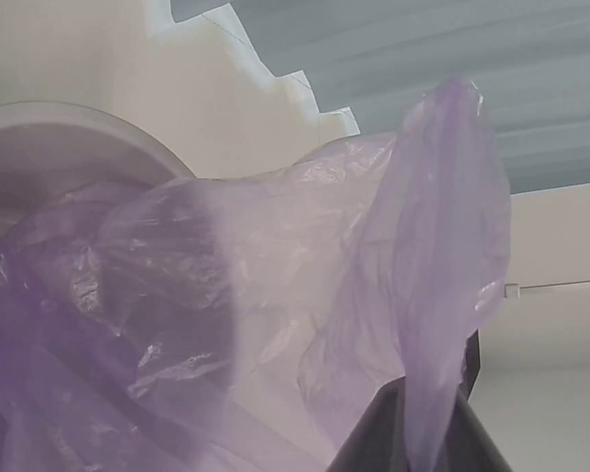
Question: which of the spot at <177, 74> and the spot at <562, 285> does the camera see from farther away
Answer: spot at <562, 285>

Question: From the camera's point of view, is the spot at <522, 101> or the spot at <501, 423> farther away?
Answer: spot at <501, 423>

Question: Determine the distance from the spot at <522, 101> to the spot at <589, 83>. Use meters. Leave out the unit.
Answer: 0.16

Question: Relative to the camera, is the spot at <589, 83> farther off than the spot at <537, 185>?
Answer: No.

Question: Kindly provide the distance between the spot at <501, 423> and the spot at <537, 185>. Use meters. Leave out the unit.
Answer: 1.16

